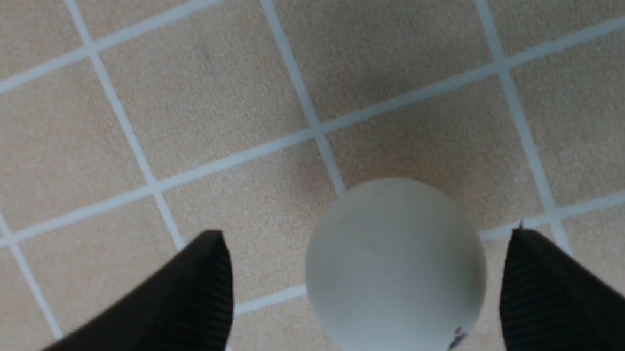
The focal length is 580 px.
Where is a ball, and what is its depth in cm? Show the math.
Pixel: (395, 254)
Edges: (306, 264), (485, 264)
Size in the image = 485 - 306 = 179 px
True size ≈ 3.8 cm
Distance from the camera = focal length × true size / size in the image = 580 × 3.8 / 179 = 12.3 cm
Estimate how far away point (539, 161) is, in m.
0.138
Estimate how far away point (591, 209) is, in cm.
13.9
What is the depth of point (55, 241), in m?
0.161
